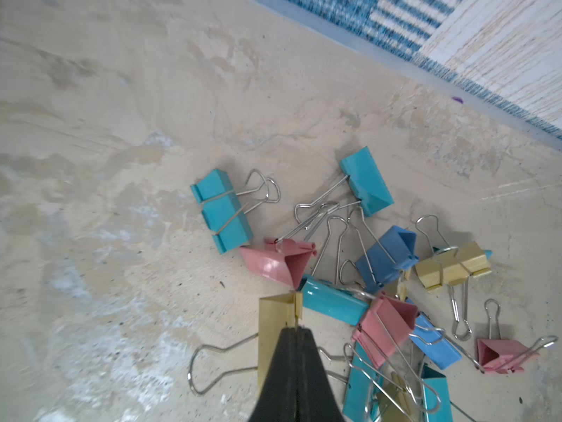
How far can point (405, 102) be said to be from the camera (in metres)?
0.238

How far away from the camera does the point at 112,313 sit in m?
0.159

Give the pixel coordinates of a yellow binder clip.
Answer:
(276,318)

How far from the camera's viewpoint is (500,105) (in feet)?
0.961

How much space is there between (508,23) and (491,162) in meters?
0.126

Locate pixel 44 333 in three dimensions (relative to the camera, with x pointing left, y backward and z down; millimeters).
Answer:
(140, -150, 67)

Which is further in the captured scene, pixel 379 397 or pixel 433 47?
pixel 433 47

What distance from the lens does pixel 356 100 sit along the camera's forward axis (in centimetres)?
22.5

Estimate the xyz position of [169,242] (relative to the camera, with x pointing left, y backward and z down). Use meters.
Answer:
(0.077, -0.172, 0.021)

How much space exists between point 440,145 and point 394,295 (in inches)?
6.31

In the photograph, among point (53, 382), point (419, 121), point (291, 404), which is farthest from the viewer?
point (419, 121)

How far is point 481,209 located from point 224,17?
30.7cm

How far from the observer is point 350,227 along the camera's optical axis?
0.669 ft

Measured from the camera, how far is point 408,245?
16.6 centimetres

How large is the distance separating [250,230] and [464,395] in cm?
23.8

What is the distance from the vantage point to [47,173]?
16.3 cm

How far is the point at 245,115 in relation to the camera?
19.8 centimetres
